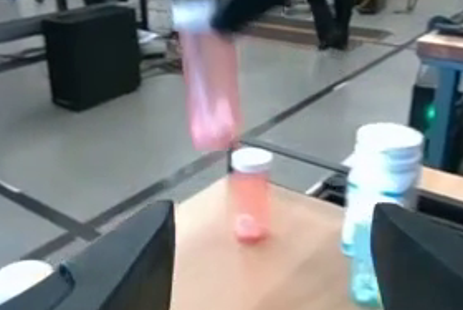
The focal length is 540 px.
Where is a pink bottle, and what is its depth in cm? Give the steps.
Pixel: (252, 161)
Edges: (249, 243), (251, 148)
Size in the image = sqrt((251 - 249)^2 + (243 - 148)^2) = 95 px
Real size ≈ 6.6 cm
Depth = focal length * real size / size in the image = 540 * 6.6 / 95 = 37.5 cm
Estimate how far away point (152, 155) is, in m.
2.733
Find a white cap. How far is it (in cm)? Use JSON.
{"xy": [17, 271], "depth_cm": 24.2}
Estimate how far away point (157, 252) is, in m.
0.088
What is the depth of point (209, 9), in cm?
20.0
